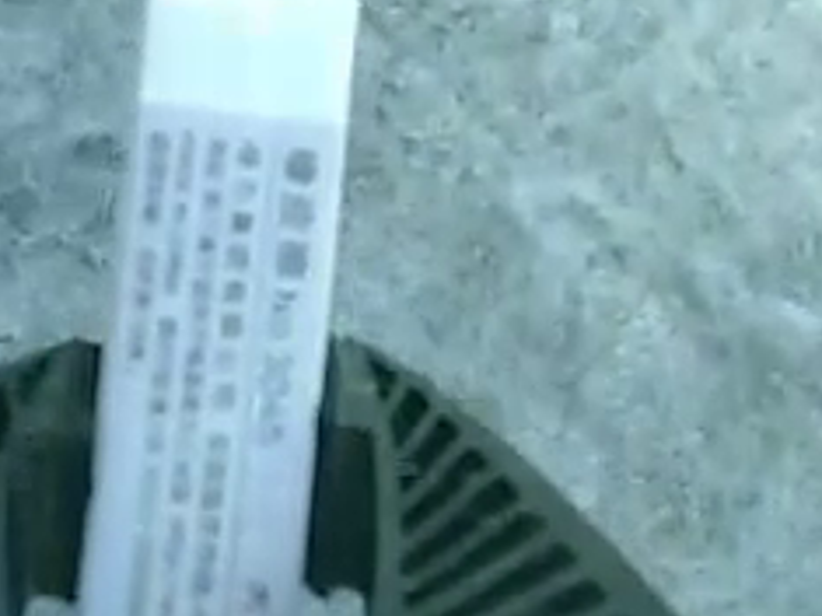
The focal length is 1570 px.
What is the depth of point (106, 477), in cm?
11.8
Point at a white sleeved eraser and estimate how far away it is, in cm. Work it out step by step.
Position in the image: (239, 267)
Edges: (98, 410), (317, 432)
Apparent span = √((317 − 98)² + (432 − 410)²) = 220 px
True span ≈ 1.7 cm
Depth = focal length × true span ÷ apparent span = 1570 × 1.7 ÷ 220 = 12.1 cm
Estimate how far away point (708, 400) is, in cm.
19.3
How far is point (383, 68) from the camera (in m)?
0.195
